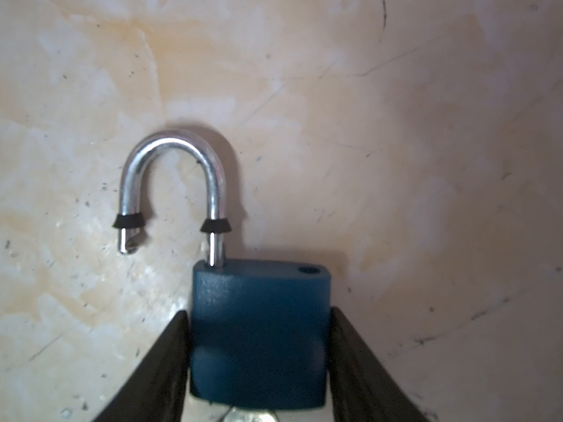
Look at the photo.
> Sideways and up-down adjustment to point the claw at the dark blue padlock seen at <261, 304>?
Right: 0.003 m, then up: 0.017 m
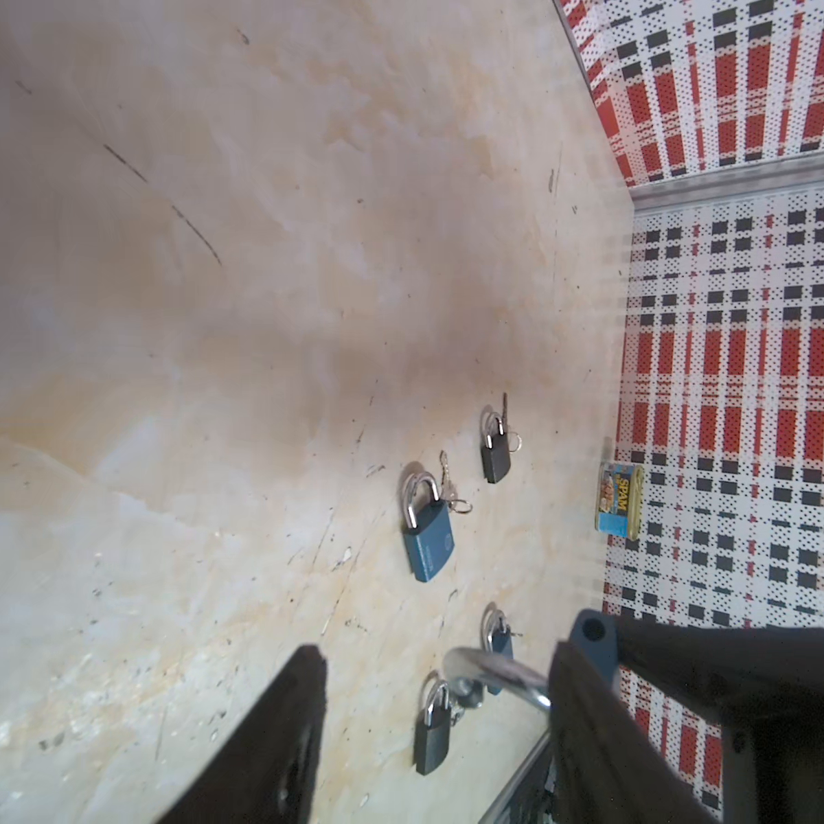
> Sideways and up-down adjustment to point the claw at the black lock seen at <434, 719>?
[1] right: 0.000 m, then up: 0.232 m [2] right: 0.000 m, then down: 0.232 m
[2] right: 0.000 m, then down: 0.232 m
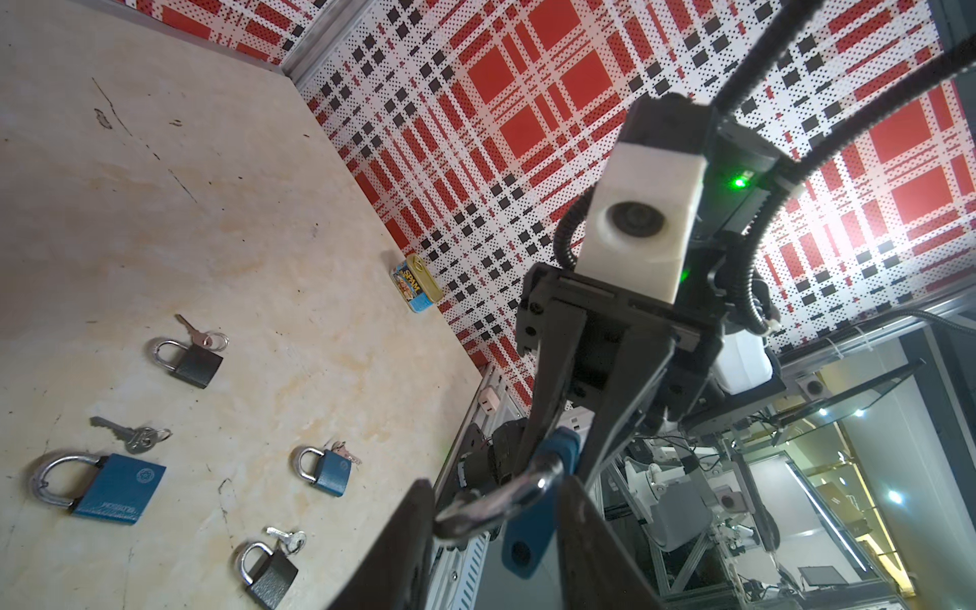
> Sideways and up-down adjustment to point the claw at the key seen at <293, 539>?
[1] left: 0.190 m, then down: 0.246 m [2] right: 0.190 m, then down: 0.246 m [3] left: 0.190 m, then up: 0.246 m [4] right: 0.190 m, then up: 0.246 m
[1] left: 0.190 m, then down: 0.246 m
